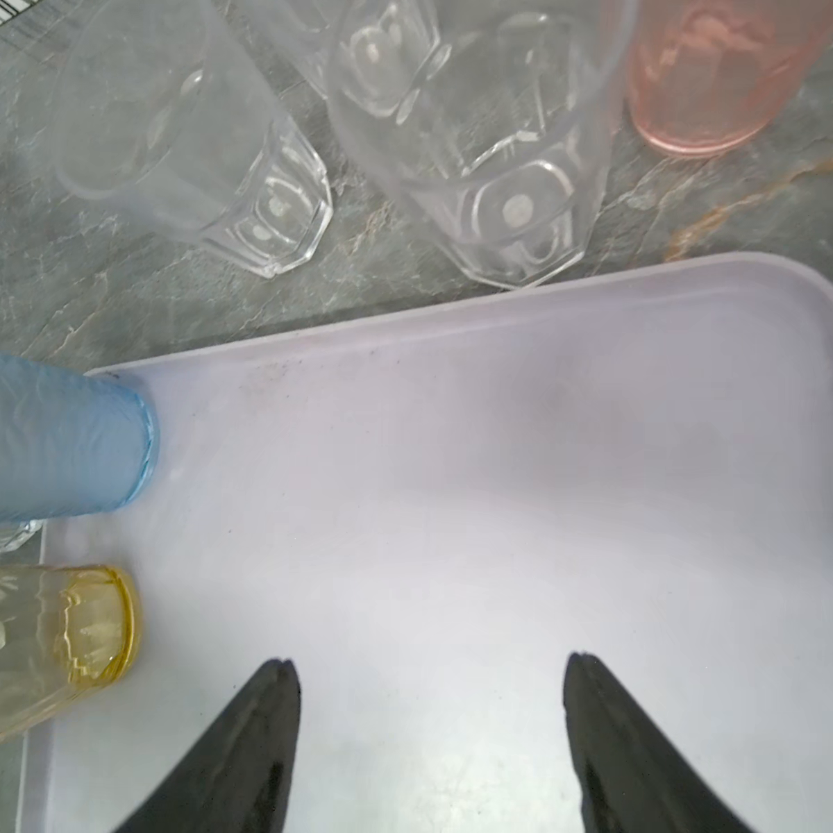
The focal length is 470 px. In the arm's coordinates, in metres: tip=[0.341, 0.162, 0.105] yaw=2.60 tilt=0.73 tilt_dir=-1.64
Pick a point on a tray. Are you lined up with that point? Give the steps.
Tray: pixel (451, 493)
Where the gripper would land if lowered vertically: (524, 597)
Offset right in the image: about -0.029 m
Offset up in the image: about 0.037 m
Image right, in the arm's axes = (cos(yaw), sin(yaw)) = (cos(2.60), sin(2.60)) = (-0.857, 0.516)
Image up, in the arm's axes = (-sin(yaw), cos(yaw)) = (-0.516, -0.857)
Move = offset right * image right + offset up * image up = -0.029 * (-0.857, 0.516) + 0.037 * (-0.516, -0.857) = (0.006, -0.047) m
Target = tip + move = (0.341, 0.162) + (0.006, -0.047) = (0.347, 0.115) m
Distance to move = sqrt(0.006^2 + (-0.047)^2) = 0.047 m
Lined up (within 0.02 m)? 0.047 >= 0.02, so no
